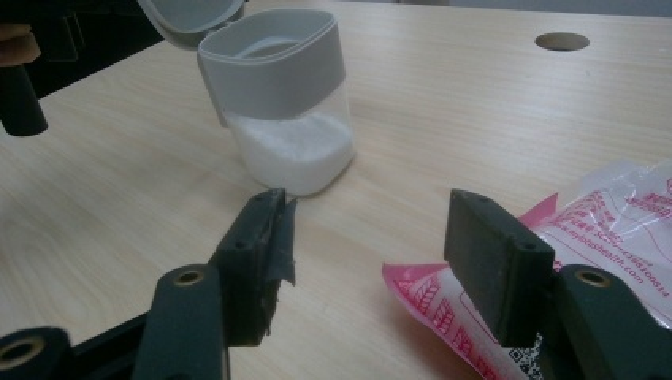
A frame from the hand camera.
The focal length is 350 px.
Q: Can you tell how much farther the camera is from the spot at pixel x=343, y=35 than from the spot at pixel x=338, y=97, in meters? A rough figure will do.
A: 0.24 m.
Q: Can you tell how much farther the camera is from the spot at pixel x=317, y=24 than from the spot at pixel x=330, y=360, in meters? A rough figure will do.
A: 0.05 m.
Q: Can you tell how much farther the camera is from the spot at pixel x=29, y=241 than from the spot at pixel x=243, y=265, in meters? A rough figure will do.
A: 0.19 m.
